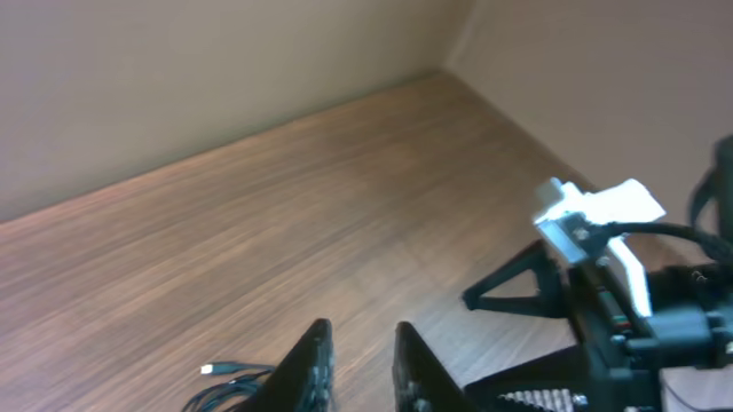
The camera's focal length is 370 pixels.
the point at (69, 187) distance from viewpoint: 46 centimetres
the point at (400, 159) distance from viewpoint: 67 centimetres
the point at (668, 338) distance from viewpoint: 20 centimetres
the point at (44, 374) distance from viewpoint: 35 centimetres
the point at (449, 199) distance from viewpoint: 65 centimetres
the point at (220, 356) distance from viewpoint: 40 centimetres
